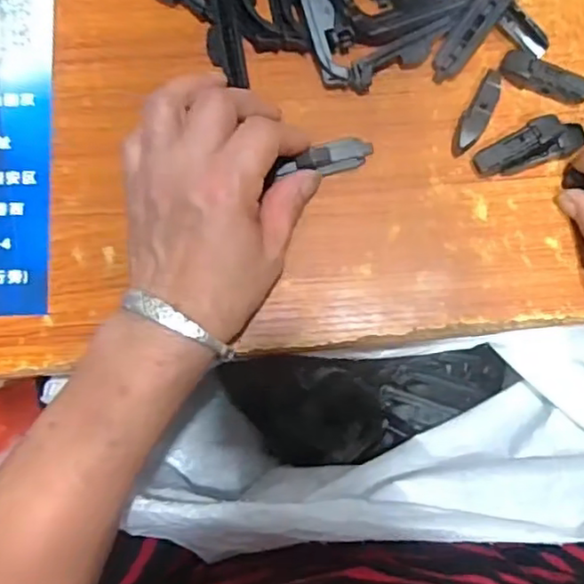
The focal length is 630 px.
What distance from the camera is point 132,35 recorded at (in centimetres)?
39.7

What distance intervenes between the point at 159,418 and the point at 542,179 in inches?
9.94

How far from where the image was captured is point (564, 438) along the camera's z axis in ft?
1.349

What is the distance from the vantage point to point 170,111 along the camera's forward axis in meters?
0.327

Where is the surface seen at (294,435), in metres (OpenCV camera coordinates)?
(0.005, 0.110, 0.482)

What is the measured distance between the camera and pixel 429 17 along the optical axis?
1.180 feet

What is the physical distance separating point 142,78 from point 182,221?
130 millimetres

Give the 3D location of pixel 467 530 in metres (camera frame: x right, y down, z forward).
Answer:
(0.100, 0.134, 0.343)

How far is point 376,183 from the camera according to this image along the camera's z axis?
36.7cm

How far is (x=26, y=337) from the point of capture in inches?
14.48

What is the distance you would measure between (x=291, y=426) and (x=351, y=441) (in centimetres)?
4.9

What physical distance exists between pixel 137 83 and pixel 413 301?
0.210 m

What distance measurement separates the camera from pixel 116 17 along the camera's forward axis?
0.398 metres

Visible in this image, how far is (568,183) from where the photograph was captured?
0.357m

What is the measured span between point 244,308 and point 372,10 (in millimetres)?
206

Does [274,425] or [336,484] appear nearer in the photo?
[336,484]

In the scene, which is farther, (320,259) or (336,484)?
(336,484)

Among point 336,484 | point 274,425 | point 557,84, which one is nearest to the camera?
point 557,84

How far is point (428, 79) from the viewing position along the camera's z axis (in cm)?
37.6

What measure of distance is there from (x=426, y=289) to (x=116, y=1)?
0.835 feet

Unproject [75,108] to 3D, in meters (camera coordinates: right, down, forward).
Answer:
(-0.123, -0.106, 0.386)

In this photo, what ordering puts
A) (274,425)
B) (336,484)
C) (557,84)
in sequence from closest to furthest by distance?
(557,84) < (336,484) < (274,425)
